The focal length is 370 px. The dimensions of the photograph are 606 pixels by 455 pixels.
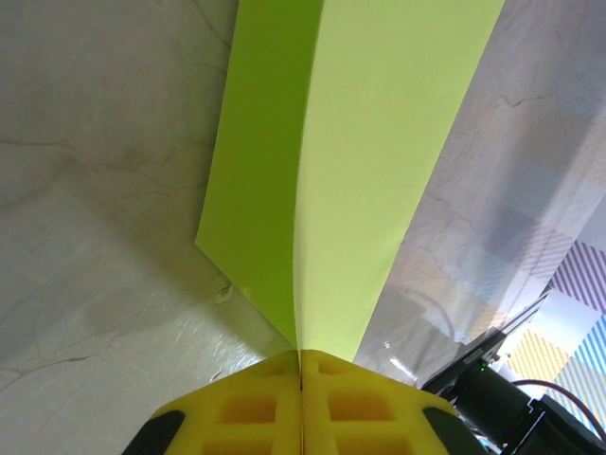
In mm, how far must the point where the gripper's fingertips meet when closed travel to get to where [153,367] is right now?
41

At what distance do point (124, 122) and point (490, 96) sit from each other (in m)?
0.144

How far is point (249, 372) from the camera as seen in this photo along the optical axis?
3.06 inches

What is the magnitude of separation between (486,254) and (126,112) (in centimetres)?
25.9

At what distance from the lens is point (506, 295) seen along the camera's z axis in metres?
0.385

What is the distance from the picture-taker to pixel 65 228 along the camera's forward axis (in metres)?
0.069

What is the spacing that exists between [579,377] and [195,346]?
0.739 m

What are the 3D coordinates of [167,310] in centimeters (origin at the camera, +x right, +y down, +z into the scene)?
(-3.3, 2.1, 9.5)

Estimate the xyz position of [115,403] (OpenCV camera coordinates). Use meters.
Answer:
(-0.049, 0.047, 0.099)

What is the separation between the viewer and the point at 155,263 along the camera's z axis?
0.280 ft

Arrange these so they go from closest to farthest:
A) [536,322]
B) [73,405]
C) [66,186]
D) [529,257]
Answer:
1. [66,186]
2. [73,405]
3. [529,257]
4. [536,322]

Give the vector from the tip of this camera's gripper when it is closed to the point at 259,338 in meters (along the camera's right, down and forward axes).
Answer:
(-0.014, 0.003, 0.036)

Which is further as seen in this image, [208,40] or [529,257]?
[529,257]

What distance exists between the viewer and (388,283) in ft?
0.576

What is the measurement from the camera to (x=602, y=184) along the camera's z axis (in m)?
0.448

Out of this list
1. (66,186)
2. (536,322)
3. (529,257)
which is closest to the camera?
(66,186)

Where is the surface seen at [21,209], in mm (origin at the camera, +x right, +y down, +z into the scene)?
(-47, -3, 62)

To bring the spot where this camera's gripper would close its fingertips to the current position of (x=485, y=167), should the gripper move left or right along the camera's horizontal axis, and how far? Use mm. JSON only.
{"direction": "right", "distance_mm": 92}

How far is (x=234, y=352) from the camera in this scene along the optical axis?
12.2 centimetres

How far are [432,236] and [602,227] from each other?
0.563 meters

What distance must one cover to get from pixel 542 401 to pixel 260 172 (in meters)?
0.417

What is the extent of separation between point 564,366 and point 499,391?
353 mm

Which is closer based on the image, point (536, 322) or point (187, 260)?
point (187, 260)

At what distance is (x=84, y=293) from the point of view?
0.077 m

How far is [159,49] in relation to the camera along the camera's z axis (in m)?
0.064

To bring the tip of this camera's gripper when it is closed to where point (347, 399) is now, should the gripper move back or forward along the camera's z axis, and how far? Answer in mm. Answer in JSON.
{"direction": "back", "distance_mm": 21}
